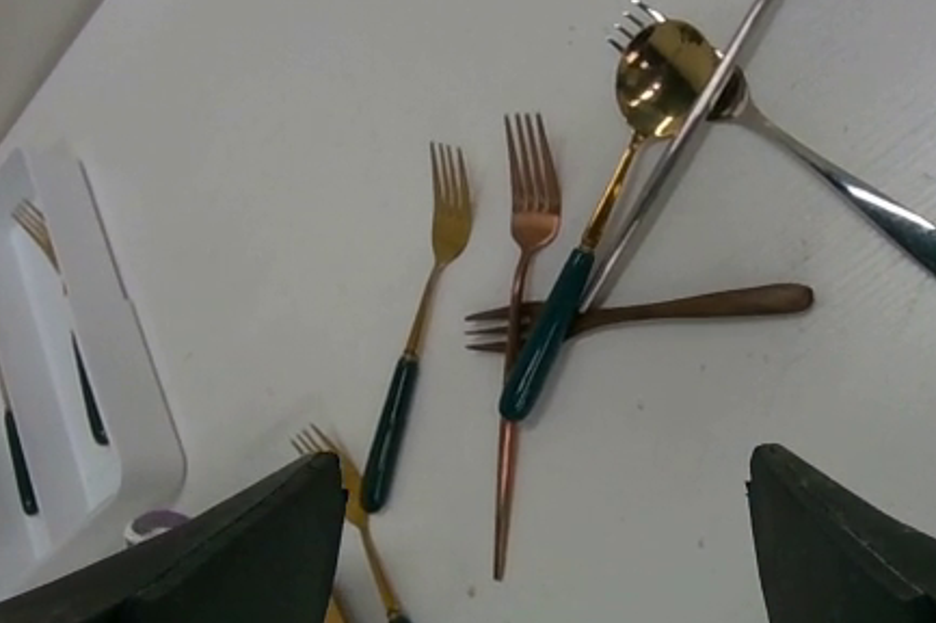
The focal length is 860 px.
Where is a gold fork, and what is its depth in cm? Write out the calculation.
Position in the image: (452, 215)
Opposite edges: (386, 502), (459, 150)
Span in pixels = sqrt((459 - 386)^2 + (502 - 150)^2) = 359 px
Physical span ≈ 18.3 cm
Depth = focal length * physical span / span in pixels = 860 * 18.3 / 359 = 43.8 cm
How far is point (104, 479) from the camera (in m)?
0.565
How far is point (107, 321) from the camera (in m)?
0.542
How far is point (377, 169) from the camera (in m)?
0.453
